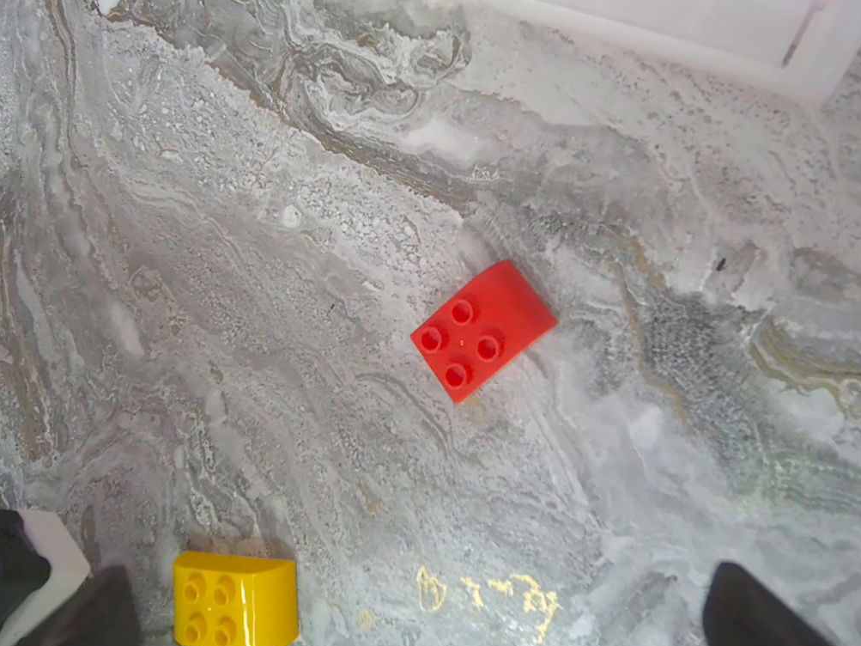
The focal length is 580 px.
With y pointing up, when moving the mouse from the yellow lego at [235, 594] to the red lego at [488, 326], is the vertical offset negative or positive?
Options: positive | negative
positive
If the yellow lego at [235, 594] and the red lego at [488, 326] got mixed up and traded places, where would the yellow lego at [235, 594] sit relative to the red lego at [488, 326] afterward, left or right?
Options: right | left
right
If the left and right halves of the photo were swapped, would the yellow lego at [235, 594] end up in the right half?
Options: no | yes
yes
If the photo were read like a map with north at the top, which of the yellow lego at [235, 594] or the red lego at [488, 326] would be further north?
Options: the yellow lego | the red lego
the red lego
